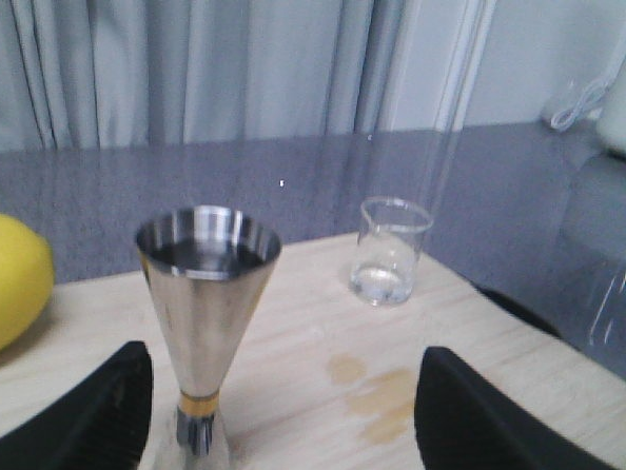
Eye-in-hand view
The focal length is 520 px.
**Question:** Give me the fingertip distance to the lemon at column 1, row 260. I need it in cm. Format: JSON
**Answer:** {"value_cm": 19.4}

